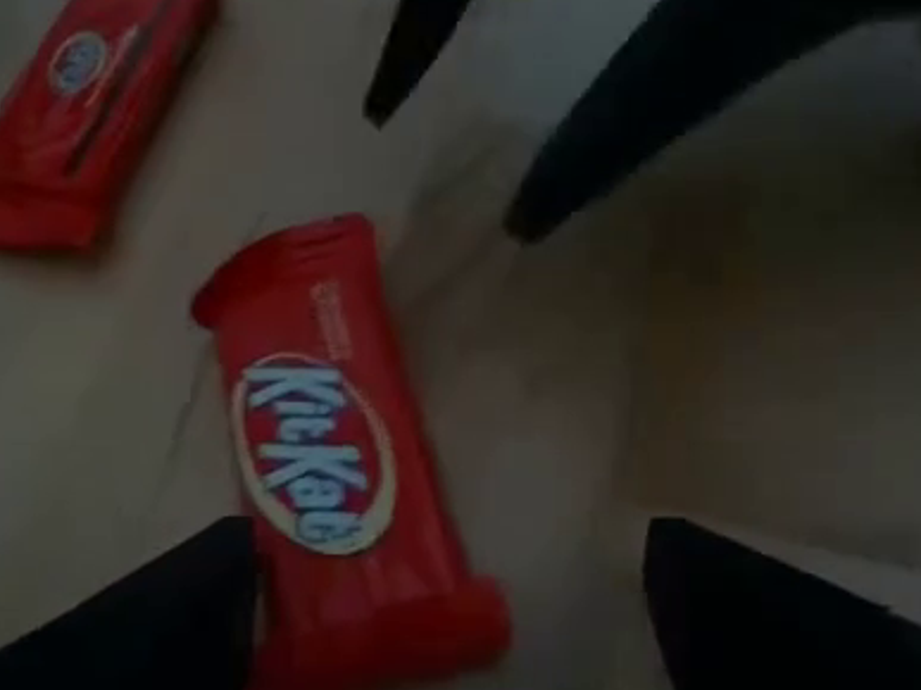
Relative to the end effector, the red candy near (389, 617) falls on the left.
